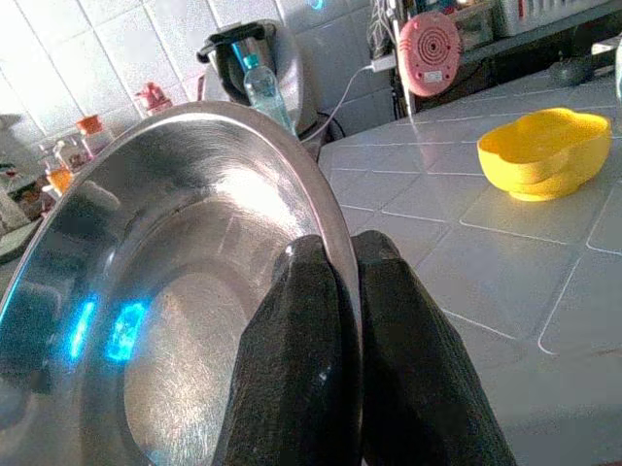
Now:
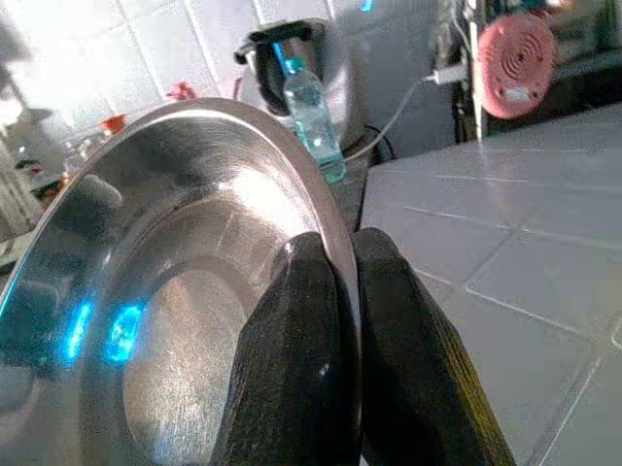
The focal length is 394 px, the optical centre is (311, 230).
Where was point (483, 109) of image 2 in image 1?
[409, 90]
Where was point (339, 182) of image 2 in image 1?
hidden
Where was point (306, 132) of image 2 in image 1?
hidden
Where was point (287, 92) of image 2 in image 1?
[246, 85]
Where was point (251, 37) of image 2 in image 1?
[211, 39]
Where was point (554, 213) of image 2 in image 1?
[449, 158]
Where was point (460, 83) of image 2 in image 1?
[393, 69]
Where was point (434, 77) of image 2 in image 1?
[371, 66]
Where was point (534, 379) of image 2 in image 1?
[416, 245]
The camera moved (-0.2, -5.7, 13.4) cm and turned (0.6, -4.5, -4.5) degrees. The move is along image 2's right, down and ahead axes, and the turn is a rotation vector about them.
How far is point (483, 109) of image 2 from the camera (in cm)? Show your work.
In image 1: (409, 90)
Lens distortion: small
With the camera's turn undone = (409, 90) rotated by (-0.6, 4.5, 4.5) degrees = (453, 101)
Disparity in x = 453 − 483 = -30 px
Pixels from centre = 453 − 311 = 142 px
Depth = (focal length × move right − pixels from centre × move ahead) ÷ disparity = (394 × (-0.2) − 142 × 13.4) ÷ (-30) = (-78.8 − 1902.8) ÷ (-30) = -1981.6 ÷ (-30) = 66.1 cm
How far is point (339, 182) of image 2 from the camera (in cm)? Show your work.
In image 1: hidden, so can't triangulate
Depth ≈ 69.6 cm
